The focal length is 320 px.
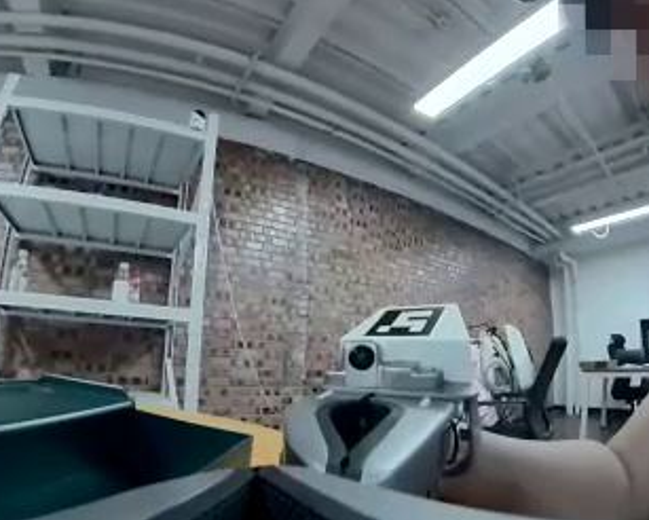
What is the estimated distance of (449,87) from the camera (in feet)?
6.582

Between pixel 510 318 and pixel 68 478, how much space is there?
14.113 ft

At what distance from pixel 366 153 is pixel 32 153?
94.41 inches

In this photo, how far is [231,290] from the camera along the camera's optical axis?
182.9 centimetres

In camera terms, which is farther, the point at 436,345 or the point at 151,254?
the point at 151,254

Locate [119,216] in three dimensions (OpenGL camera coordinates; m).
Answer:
(-0.839, 0.210, -1.161)

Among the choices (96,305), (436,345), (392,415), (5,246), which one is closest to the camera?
(392,415)

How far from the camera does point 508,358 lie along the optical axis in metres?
1.653

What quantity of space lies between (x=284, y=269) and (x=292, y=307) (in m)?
0.254

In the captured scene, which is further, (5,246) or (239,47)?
(239,47)

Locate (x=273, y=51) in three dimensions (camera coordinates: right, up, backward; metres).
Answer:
(-0.249, 1.272, -1.807)

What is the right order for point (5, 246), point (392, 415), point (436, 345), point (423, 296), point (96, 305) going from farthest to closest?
point (423, 296) > point (5, 246) > point (96, 305) > point (436, 345) > point (392, 415)

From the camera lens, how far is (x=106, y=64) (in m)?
1.486

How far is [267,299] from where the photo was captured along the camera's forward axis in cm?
195.3

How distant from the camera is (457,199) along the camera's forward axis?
11.100ft

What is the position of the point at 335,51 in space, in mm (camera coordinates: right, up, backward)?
(119, 1356, -1987)

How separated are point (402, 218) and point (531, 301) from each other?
8.616 ft

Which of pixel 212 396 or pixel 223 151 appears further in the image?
pixel 223 151

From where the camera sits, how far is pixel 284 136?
2.328 metres

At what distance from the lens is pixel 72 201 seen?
92.5cm

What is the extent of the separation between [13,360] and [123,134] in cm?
123.2

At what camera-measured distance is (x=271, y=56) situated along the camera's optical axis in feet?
6.003

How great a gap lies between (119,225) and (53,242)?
43.8 centimetres
